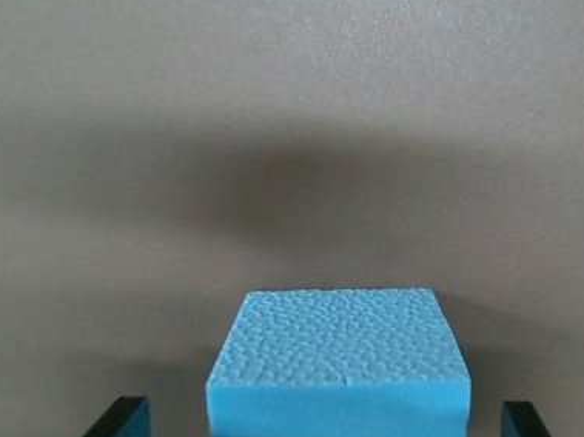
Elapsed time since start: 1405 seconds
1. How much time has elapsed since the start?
1405 seconds have elapsed since the start.
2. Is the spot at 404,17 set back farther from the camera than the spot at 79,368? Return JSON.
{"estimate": false}
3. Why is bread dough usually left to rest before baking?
Resting gives the yeast time to produce gas, which makes the dough rise.
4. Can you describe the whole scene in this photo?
A block with a dimpled, foam-like top sits near the bottom of the view on a plain grey-brown surface. Soft shadows fall across the surface, and dark gripper tips show at the bottom on either side of the block.
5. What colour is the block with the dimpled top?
Light blue
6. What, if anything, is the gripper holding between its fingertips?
Nothing; there are gaps beside the block
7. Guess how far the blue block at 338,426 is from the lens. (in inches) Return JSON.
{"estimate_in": 5}
